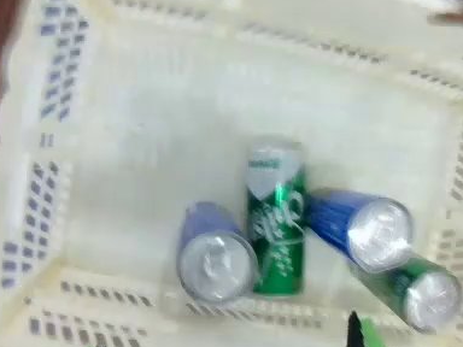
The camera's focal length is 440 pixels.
Ignore everything else; how wide is the green can @ (277, 169)?
Answer:
Something like 4.5 cm.
How big is the green can @ (277, 169) along its longest side?
Answer:
It comes to about 14.3 cm.
which is deeper the blue drink can @ (216, 256) or the basket @ (157, 36)
Answer:
It's the basket.
